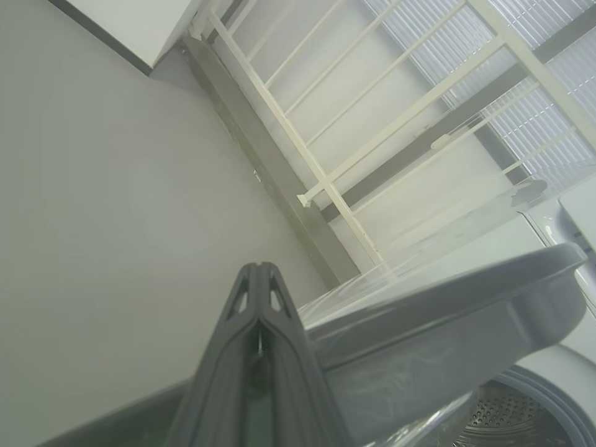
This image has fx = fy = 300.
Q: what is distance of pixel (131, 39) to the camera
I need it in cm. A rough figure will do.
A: roughly 117cm
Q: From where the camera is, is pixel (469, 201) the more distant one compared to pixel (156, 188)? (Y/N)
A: Y
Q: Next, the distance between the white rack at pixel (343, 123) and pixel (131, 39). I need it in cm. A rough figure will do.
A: roughly 93cm
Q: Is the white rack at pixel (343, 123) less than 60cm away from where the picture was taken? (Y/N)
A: N
